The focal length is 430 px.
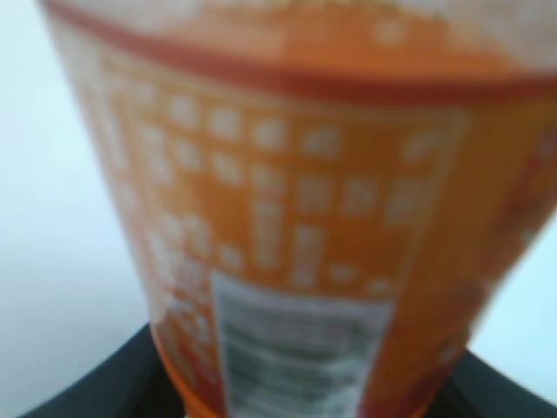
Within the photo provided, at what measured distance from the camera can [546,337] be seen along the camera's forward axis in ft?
0.601

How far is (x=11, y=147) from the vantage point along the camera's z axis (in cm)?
24.5

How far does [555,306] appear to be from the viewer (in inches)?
7.64

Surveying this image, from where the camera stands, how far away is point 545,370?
172 millimetres

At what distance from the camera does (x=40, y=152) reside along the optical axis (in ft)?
0.785

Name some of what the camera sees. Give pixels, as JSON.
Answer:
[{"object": "blurred label", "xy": [297, 226]}]
